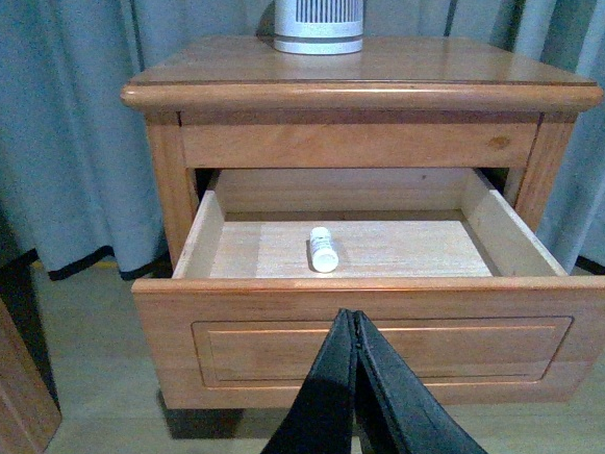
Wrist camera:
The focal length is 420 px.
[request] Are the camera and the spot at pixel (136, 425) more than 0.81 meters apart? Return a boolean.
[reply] False
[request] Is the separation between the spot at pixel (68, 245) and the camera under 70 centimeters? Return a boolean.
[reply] False
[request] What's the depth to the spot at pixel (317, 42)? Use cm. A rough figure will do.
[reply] About 56 centimeters.
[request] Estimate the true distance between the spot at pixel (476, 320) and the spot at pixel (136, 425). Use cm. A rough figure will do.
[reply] About 56 centimeters.
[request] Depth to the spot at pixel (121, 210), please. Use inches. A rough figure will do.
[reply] About 33 inches.
